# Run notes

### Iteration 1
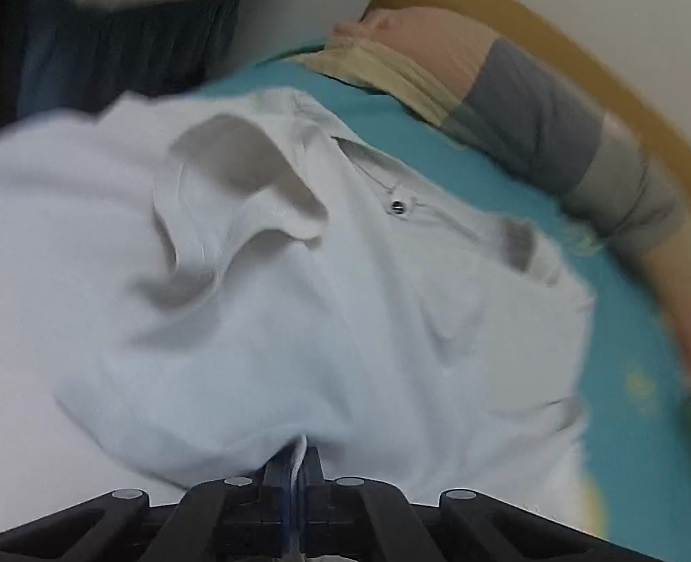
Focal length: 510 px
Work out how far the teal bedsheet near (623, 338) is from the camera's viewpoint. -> Roughly 40.5cm

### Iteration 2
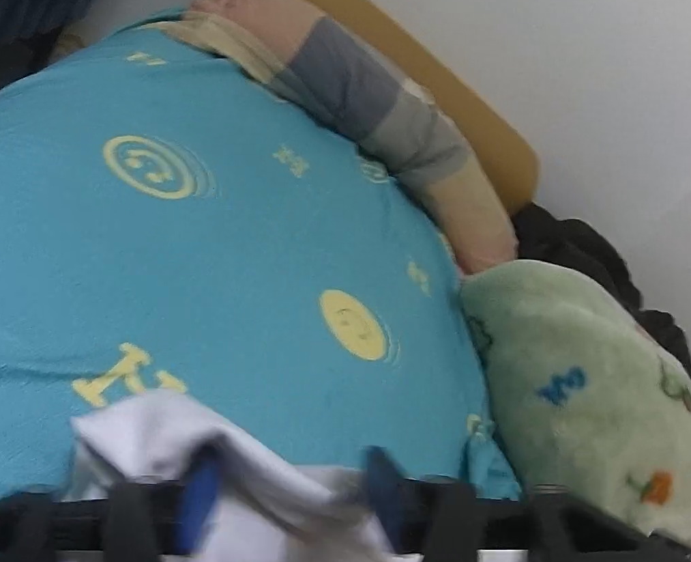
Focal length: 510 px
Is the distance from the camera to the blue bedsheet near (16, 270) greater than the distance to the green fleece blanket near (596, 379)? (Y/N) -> N
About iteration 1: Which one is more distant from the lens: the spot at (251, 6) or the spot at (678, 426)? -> The spot at (251, 6)
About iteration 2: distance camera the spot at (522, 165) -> Roughly 112.4cm
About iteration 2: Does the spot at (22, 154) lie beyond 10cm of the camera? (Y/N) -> Y
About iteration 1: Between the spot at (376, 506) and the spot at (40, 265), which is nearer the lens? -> The spot at (376, 506)
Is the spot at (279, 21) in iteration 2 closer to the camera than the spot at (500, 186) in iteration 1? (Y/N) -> N
